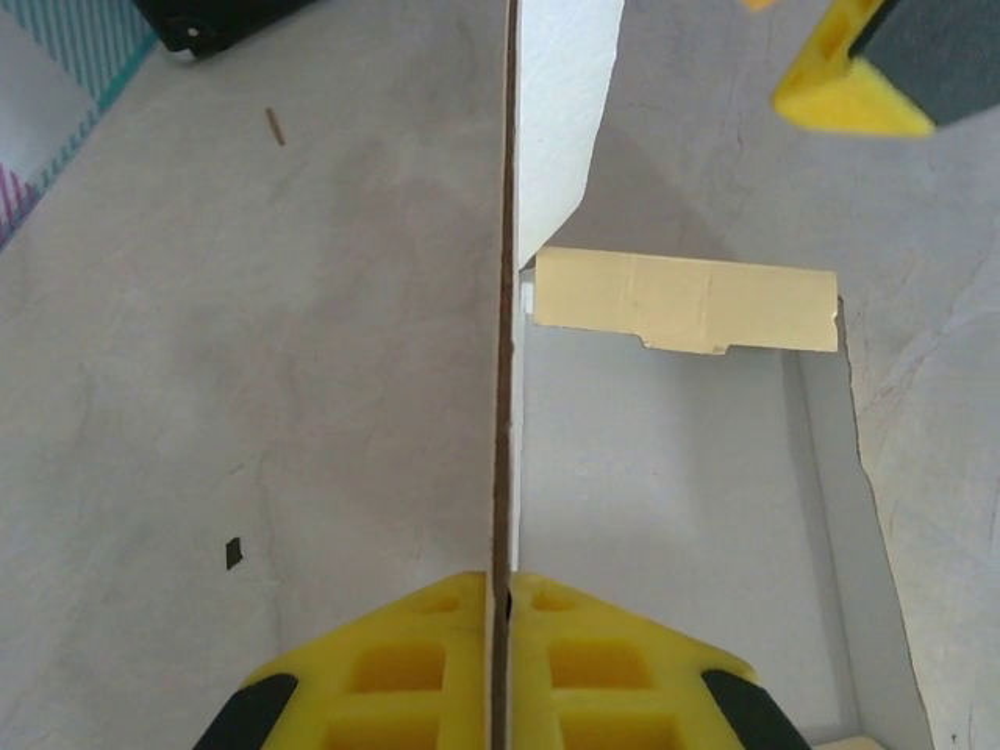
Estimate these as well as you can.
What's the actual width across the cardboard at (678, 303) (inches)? roughly 1.6 in
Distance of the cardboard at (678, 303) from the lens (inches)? roughly 10.6 in
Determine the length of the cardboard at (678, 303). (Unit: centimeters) roughly 13.3 cm
